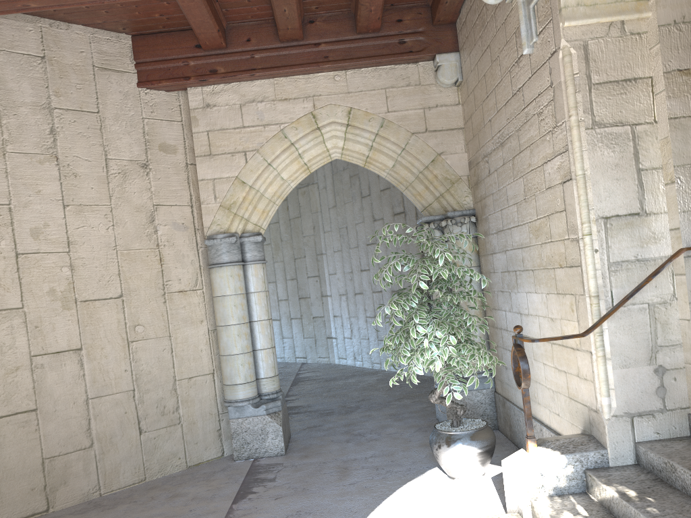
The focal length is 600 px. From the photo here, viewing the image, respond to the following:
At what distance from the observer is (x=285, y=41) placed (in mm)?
4541

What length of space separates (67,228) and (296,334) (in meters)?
6.40

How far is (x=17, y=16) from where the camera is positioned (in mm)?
4007

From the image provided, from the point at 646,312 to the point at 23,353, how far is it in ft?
12.0

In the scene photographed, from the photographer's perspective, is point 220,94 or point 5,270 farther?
point 220,94

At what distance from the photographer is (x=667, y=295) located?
271 cm

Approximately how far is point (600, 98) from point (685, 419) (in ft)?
4.96

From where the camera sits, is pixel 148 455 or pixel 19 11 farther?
pixel 148 455

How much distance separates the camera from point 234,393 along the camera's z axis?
4.64 meters

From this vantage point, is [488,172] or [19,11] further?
[488,172]

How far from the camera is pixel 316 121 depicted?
4.69 meters

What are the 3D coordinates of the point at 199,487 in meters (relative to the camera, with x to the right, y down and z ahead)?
(-1.00, 1.38, 4.09)

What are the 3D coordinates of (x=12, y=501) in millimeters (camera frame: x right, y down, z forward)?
(-2106, 1358, 3780)

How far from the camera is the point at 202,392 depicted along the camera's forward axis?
4.73m

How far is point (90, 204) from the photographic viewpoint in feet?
13.9

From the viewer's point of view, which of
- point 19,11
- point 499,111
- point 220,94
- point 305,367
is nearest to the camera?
point 19,11

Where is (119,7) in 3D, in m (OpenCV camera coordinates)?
(-1.55, -1.92, 4.10)

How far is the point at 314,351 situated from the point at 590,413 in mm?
7330

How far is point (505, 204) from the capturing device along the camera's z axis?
3.86m

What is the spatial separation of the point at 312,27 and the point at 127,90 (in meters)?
1.48

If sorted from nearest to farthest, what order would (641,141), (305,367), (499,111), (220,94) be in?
(641,141)
(499,111)
(220,94)
(305,367)

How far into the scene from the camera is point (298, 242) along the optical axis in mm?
10051

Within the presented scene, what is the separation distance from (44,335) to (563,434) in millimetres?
3310
